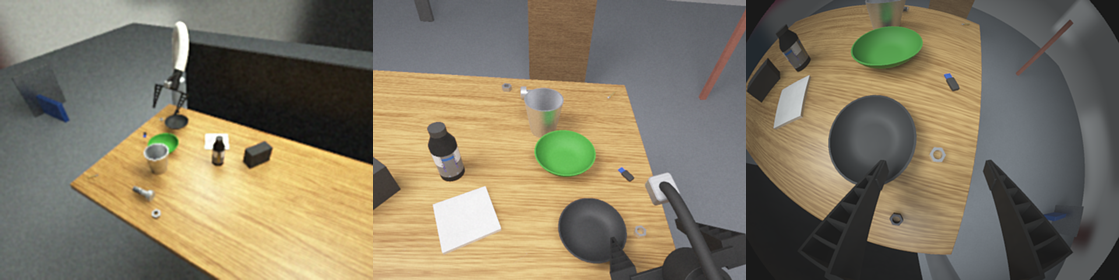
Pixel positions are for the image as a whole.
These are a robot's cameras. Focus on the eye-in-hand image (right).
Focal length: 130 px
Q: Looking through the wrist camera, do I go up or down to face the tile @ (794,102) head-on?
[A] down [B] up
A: B
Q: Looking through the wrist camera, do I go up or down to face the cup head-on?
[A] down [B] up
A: B
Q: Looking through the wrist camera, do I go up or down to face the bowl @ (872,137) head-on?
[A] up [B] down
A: A
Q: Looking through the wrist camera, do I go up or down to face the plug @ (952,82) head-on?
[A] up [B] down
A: A
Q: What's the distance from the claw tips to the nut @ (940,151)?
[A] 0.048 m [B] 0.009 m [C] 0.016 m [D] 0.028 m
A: A
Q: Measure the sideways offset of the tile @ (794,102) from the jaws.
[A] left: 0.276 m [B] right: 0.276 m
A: A
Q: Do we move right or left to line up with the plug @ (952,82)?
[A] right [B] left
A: A
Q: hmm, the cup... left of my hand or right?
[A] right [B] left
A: B
